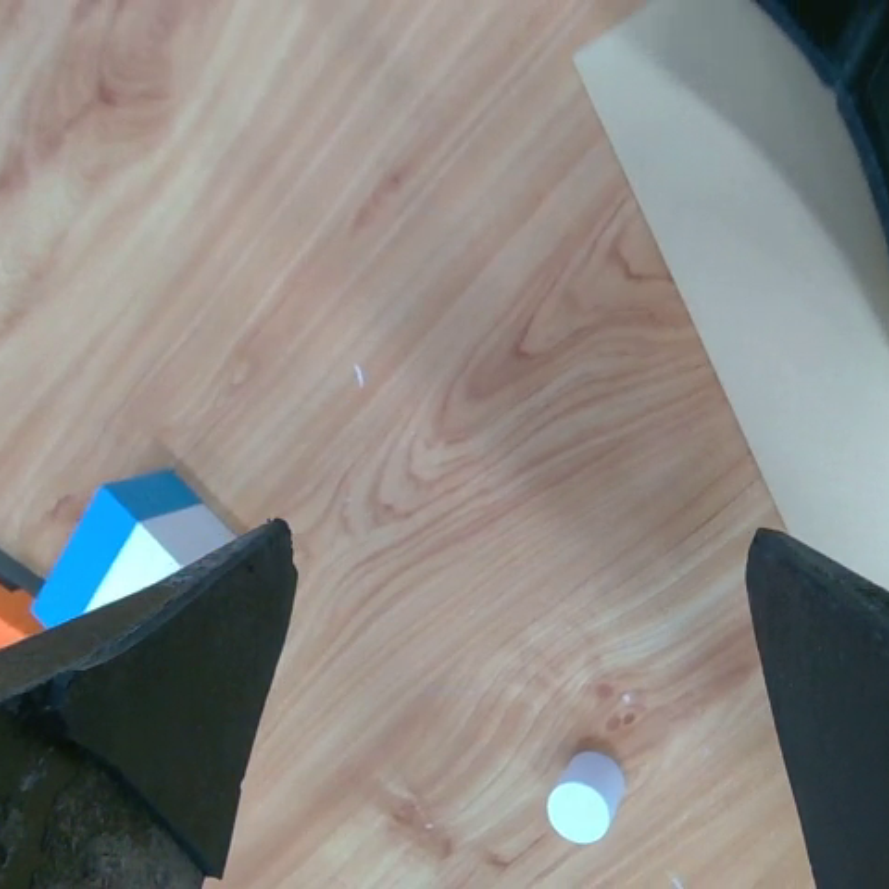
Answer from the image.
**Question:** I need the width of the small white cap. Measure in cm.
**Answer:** 1.9 centimeters.

